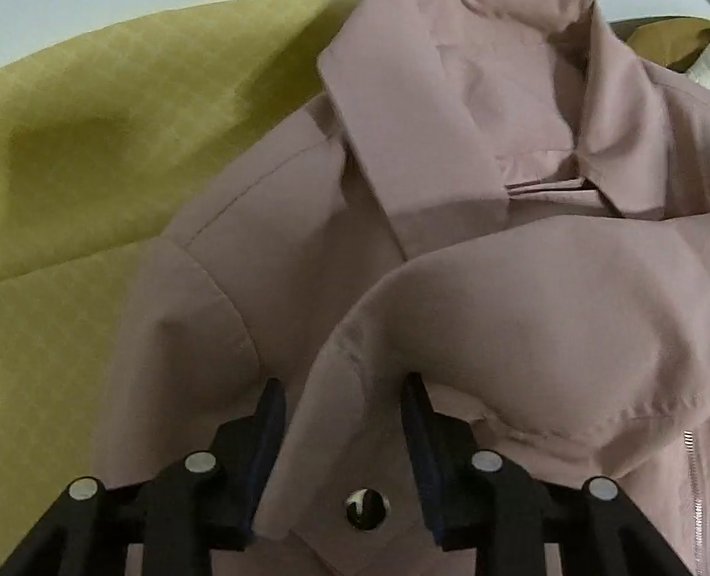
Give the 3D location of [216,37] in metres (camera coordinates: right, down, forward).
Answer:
(-0.072, -0.134, 0.176)

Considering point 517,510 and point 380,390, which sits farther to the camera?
point 380,390

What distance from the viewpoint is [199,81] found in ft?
0.61

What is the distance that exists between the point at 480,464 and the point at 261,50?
0.21 metres

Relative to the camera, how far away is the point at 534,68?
20.1 centimetres

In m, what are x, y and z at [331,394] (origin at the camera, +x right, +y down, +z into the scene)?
(-0.005, 0.024, 0.089)

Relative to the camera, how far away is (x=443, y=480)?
7.2 centimetres

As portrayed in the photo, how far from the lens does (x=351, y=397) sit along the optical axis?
0.09 meters

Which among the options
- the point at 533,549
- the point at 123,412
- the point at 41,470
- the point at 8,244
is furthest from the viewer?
the point at 8,244

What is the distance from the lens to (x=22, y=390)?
147mm

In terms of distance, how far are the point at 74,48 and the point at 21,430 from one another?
7.86 inches

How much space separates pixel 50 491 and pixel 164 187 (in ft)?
0.56

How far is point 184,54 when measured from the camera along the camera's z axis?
0.17 m

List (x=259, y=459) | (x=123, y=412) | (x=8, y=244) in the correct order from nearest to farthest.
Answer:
(x=259, y=459), (x=123, y=412), (x=8, y=244)

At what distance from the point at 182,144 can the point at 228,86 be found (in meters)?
0.04

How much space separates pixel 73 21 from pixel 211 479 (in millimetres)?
215

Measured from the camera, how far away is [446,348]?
0.10m

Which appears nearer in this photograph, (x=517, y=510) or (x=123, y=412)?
(x=517, y=510)

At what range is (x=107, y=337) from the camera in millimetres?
167

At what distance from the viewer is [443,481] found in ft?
0.24

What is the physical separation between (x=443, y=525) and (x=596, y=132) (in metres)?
0.21

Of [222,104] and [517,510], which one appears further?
[222,104]

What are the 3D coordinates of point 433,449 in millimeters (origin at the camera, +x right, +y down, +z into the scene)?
(17, 34, 81)
